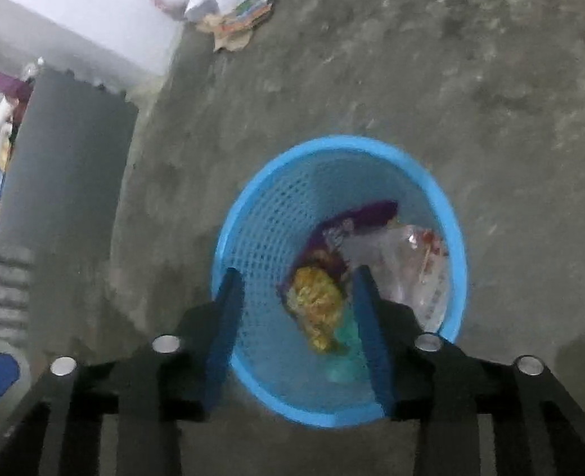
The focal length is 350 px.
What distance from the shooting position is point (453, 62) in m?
0.455

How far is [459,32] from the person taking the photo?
45.0cm

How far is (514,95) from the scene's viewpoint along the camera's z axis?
0.392m

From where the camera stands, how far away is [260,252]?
41.6cm

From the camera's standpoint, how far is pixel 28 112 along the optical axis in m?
0.779

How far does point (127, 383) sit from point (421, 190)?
246 mm

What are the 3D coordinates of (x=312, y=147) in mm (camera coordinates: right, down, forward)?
(20, -89, 335)

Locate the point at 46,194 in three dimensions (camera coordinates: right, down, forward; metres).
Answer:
(-0.749, -0.106, 0.857)

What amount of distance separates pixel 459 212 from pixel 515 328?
0.176m

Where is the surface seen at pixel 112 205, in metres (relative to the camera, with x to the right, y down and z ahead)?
(-0.597, -0.093, 1.037)

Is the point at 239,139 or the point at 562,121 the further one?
the point at 239,139

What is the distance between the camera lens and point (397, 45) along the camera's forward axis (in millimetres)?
522

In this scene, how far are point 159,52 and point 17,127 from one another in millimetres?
557

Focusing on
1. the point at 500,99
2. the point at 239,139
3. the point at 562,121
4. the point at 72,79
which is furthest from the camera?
the point at 72,79

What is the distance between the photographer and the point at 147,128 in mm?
1041

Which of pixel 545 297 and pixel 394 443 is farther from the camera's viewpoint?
pixel 394 443

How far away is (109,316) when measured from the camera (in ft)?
3.256

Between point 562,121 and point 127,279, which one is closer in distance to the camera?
point 562,121

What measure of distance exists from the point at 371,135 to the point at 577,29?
403 mm

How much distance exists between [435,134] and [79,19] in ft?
3.499

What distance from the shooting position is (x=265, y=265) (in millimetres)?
421

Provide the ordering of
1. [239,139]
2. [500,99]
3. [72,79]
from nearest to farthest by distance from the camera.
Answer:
[500,99] → [239,139] → [72,79]

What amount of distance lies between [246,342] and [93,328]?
1.008 m
